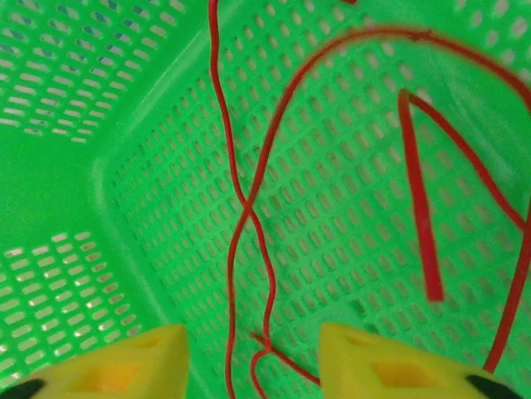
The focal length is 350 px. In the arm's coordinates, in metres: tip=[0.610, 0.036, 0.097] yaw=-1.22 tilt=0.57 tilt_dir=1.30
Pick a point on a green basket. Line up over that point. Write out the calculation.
Green basket: pixel (105, 210)
Spot straight below the gripper: (323, 270)
Offset right in the picture ≈ -0.135 m
Offset up in the picture ≈ 0.022 m
Picture right, in the arm's axes = (cos(yaw), sin(yaw)) = (cos(-1.22), sin(-1.22)) = (0.344, -0.939)
Picture up, in the arm's axes = (-sin(yaw), cos(yaw)) = (0.939, 0.344)
Move = offset right × picture right + offset up × picture up = -0.135 × (0.344, -0.939) + 0.022 × (0.939, 0.344) = (-0.026, 0.134) m
New position = tip + move = (0.610, 0.036) + (-0.026, 0.134) = (0.584, 0.170) m
Length of the move = √((-0.026)² + 0.134²) = 0.136 m
Already lined up (within 0.02 m)? 0.136 ≥ 0.02, so no
